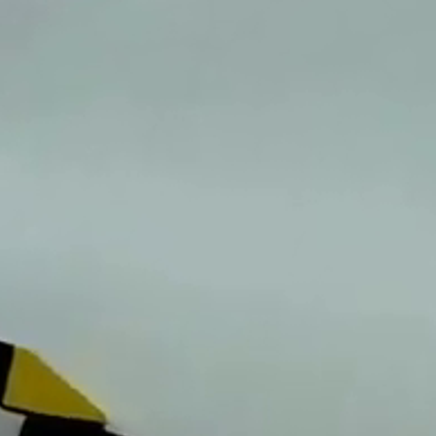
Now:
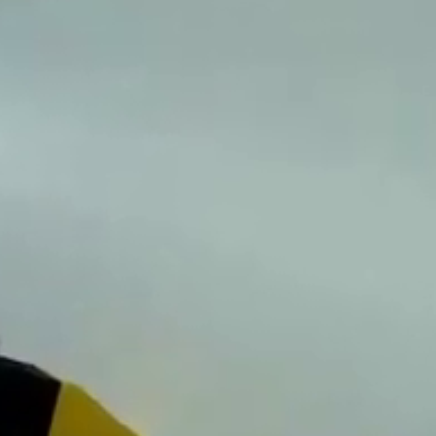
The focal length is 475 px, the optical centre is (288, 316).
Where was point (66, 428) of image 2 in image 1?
[21, 386]
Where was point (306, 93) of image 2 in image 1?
[232, 90]
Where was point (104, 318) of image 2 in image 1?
[66, 303]
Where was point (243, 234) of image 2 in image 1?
[180, 214]
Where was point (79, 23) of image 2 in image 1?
[41, 56]
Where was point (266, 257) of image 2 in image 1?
[199, 230]
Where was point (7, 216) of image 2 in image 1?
out of view
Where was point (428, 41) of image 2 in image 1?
[338, 30]
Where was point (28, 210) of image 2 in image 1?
[1, 222]
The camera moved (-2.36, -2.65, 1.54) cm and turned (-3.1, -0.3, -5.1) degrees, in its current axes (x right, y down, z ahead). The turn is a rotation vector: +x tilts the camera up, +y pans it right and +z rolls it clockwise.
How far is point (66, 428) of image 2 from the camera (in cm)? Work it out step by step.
In image 1: (21, 386)
Lens distortion: too large to triangulate
Depth by eye ≈ 12.1 cm
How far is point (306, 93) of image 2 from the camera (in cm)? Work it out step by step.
In image 1: (232, 90)
Lens distortion: too large to triangulate
Depth by eye ≈ 18.9 cm
